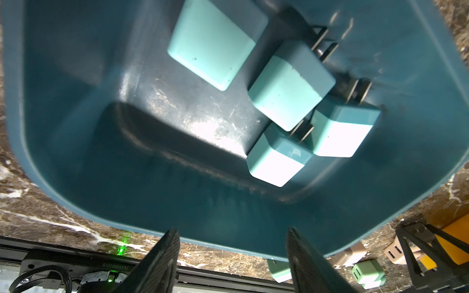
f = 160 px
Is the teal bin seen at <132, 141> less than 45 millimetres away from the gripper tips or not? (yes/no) no
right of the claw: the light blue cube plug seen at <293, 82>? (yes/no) yes
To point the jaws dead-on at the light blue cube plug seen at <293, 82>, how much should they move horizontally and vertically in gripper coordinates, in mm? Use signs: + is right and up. [40, 73]
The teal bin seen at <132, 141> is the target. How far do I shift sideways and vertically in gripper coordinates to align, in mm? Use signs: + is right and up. [-80, 29]
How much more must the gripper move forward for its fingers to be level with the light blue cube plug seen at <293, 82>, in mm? 48
